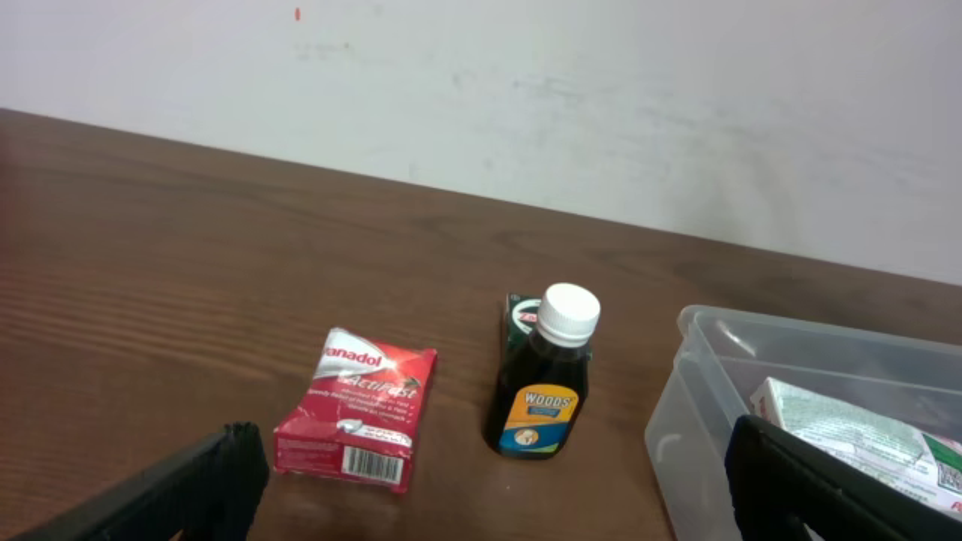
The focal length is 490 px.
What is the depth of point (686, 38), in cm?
50.6
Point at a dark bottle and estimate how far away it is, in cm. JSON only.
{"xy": [543, 376], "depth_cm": 25.8}
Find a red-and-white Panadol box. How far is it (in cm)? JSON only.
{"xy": [346, 436], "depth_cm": 24.5}
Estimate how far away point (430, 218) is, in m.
0.54
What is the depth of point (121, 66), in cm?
53.0
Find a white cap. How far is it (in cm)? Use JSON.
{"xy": [568, 310], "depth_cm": 24.5}
